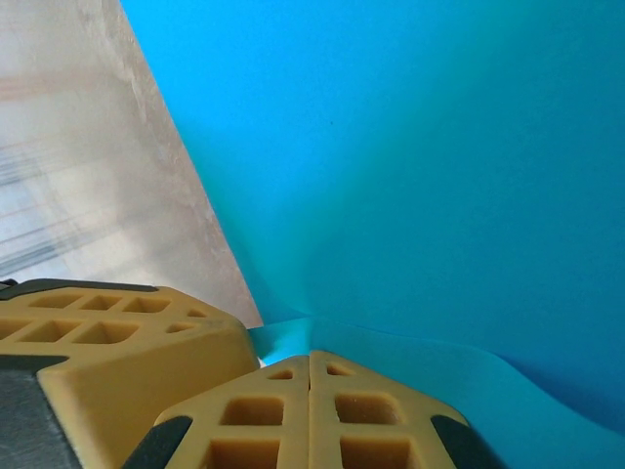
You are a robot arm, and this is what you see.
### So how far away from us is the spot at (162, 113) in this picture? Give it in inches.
around 4.0 inches

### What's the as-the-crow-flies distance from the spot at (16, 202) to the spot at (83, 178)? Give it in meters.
around 0.412 meters

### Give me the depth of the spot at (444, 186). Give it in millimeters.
around 49 millimeters

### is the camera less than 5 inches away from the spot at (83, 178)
no

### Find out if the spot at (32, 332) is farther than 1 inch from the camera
yes

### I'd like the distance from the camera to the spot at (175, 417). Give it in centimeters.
around 6.3 centimeters

